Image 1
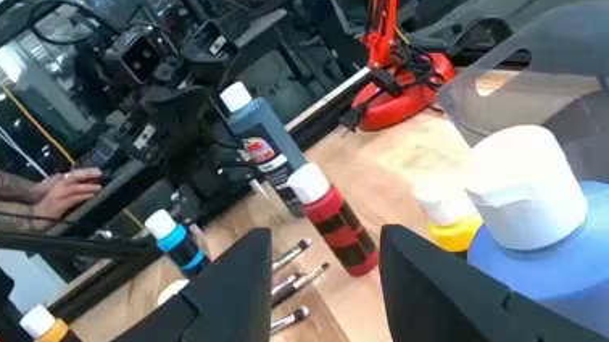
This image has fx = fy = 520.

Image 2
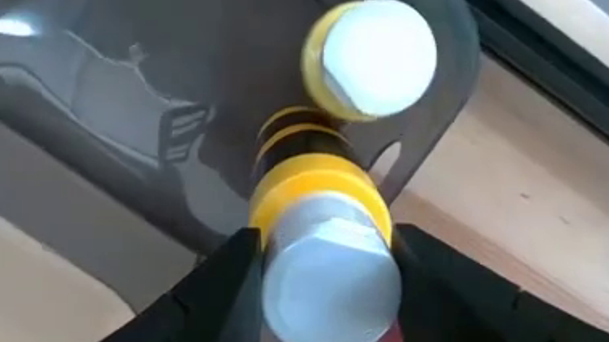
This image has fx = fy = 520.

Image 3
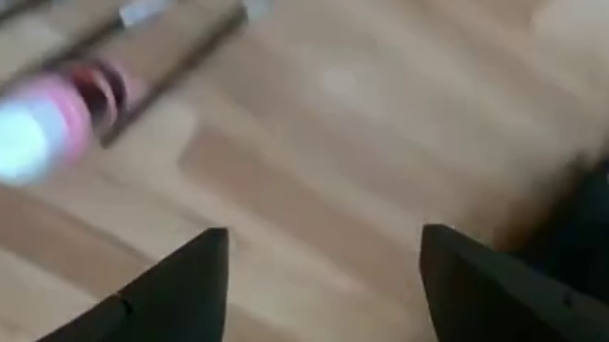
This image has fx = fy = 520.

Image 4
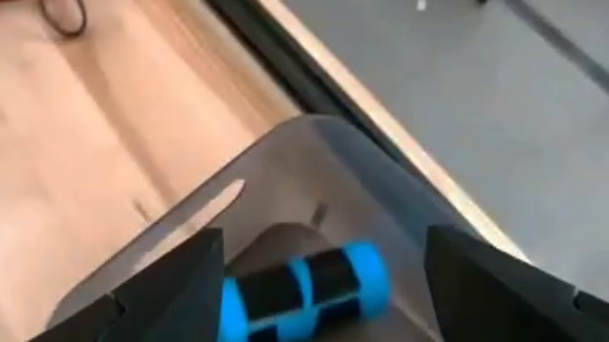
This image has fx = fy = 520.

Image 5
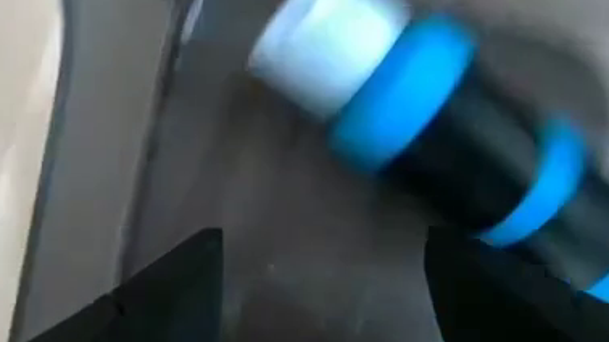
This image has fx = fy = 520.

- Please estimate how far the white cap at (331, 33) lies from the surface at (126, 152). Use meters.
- Around 0.061 metres.
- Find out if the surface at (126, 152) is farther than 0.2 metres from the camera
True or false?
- False.
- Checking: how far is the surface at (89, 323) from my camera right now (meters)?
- Around 0.065 metres.
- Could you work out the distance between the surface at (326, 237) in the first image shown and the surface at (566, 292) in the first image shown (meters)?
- Around 0.288 metres.
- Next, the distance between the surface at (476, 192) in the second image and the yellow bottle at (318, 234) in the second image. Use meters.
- Around 0.158 metres.
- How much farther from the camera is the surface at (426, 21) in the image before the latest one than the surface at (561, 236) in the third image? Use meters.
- 1.247 metres.
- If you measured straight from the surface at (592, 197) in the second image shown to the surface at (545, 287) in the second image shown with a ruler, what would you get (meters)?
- Around 0.047 metres.
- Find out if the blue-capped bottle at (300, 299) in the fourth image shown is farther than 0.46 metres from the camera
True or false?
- False.
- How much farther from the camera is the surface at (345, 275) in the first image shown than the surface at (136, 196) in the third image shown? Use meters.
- 0.154 metres.
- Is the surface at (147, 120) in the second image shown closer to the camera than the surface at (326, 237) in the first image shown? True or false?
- True.
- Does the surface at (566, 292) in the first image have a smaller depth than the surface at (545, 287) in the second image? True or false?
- True.
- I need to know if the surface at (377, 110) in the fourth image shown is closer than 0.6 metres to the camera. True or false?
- True.
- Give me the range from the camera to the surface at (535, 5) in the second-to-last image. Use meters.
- Around 1.655 metres.
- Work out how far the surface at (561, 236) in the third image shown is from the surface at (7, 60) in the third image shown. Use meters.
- Around 0.316 metres.
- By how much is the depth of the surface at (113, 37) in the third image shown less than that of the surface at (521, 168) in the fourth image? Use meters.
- 1.082 metres.
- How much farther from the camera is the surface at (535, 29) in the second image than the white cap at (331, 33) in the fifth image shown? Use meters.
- 0.107 metres.
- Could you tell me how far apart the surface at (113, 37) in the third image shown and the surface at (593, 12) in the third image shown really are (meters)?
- Around 0.248 metres.
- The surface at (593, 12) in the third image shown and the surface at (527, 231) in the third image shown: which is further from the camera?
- The surface at (527, 231) in the third image shown.
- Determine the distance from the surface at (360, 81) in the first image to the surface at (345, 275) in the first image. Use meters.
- Around 0.469 metres.
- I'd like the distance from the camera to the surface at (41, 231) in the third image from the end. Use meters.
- Around 0.301 metres.
